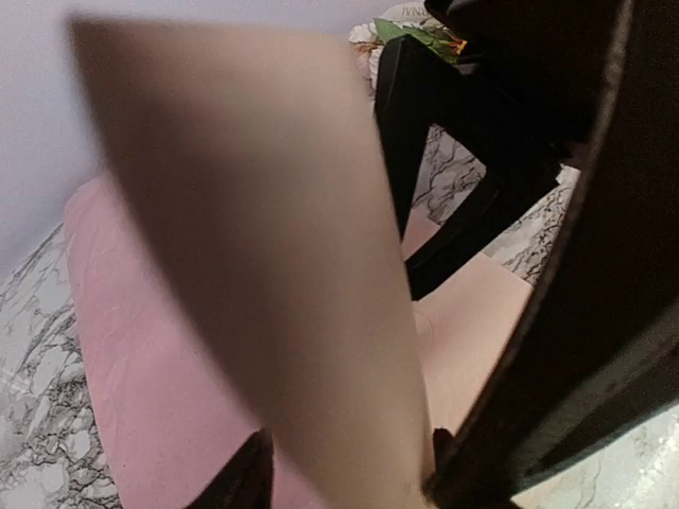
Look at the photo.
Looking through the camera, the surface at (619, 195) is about 2.6 cm away.
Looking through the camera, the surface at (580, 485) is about 11.6 cm away.
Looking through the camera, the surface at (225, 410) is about 18.1 cm away.
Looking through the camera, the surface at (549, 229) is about 20.1 cm away.
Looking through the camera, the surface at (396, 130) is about 8.8 cm away.
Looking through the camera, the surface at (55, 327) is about 26.4 cm away.
